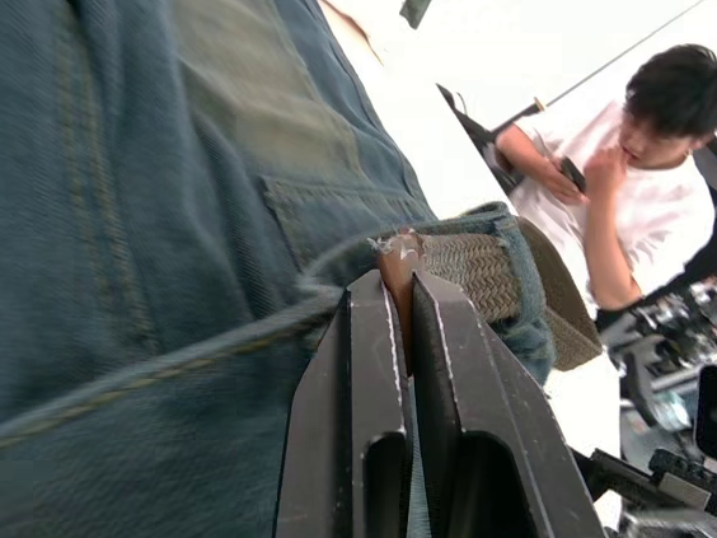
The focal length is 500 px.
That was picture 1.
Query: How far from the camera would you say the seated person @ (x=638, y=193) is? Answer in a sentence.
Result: That's 1.212m.
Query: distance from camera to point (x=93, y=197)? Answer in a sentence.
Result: Point (x=93, y=197) sits about 0.127m away.
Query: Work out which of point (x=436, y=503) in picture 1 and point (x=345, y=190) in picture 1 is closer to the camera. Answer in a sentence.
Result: Point (x=436, y=503) in picture 1 is nearer.
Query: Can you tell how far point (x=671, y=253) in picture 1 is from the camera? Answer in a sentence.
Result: I'd say 1.200m.
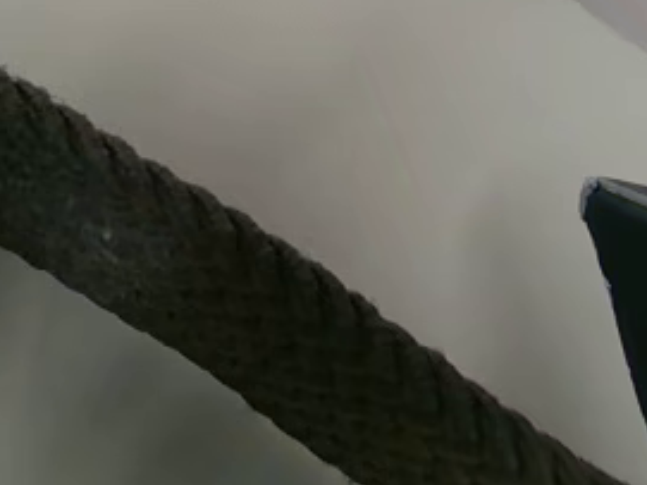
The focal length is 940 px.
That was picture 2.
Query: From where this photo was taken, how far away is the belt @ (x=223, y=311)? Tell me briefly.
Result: About 0.092m from the camera.
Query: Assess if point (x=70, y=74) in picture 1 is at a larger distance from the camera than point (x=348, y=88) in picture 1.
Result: nope
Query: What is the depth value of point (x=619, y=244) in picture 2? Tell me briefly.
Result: 0.096m, roughly.
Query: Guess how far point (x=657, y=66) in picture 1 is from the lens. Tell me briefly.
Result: Approximately 1.064m.
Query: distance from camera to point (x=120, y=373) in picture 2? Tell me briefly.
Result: 0.107m from the camera.
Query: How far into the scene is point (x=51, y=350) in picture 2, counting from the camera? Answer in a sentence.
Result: I'd say 0.105m.
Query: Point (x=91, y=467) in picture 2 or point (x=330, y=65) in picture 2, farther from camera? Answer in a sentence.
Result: That's point (x=330, y=65) in picture 2.
